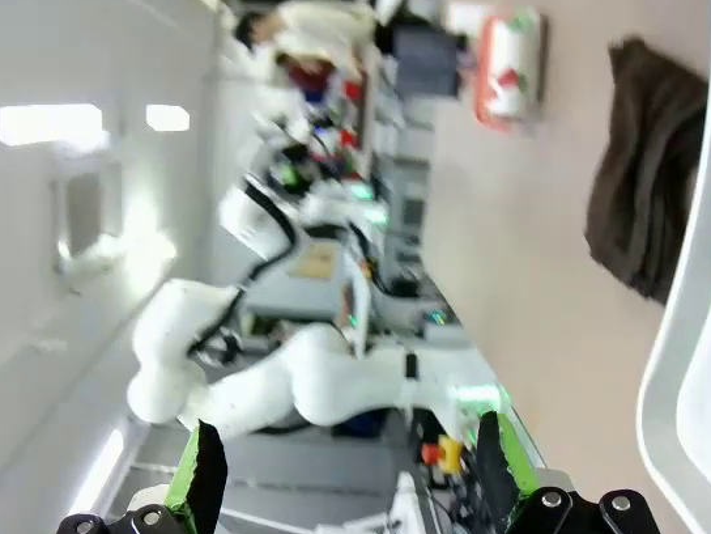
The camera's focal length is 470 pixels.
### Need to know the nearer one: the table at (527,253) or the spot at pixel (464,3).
The table at (527,253)

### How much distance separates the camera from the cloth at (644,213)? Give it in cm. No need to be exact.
28 cm

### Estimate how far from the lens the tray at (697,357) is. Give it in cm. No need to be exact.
23 cm

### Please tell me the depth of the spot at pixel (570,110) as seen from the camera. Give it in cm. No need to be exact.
42 cm

